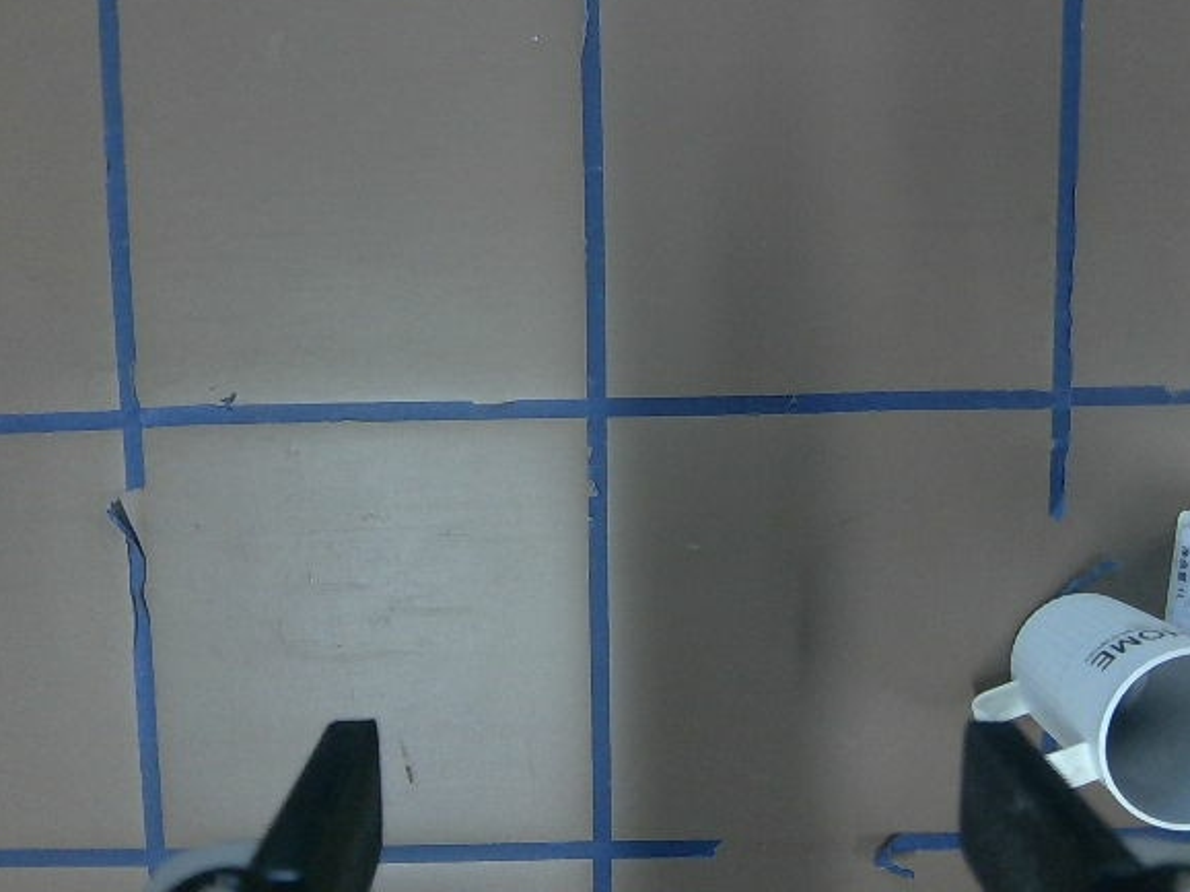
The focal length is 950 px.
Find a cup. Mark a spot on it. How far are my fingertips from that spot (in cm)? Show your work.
Where the fingertips would meet: at (663, 743), depth ≈ 16.0 cm
Cup: at (1123, 666), depth ≈ 42.3 cm
Forward = object depth - fingertip depth = 42.3 - 16.0 = 26.3 cm
Right of the fingertips ≈ 22.4 cm
Down from the fingertips ≈ 6.2 cm
Distance = sqrt(forward^2 + right^2 + down^2) = sqrt(26.3^2 + 22.4^2 + 6.2^2) = 35.1 cm
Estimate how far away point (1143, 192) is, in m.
0.486
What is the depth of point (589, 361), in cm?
49.3
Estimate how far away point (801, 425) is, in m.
0.496
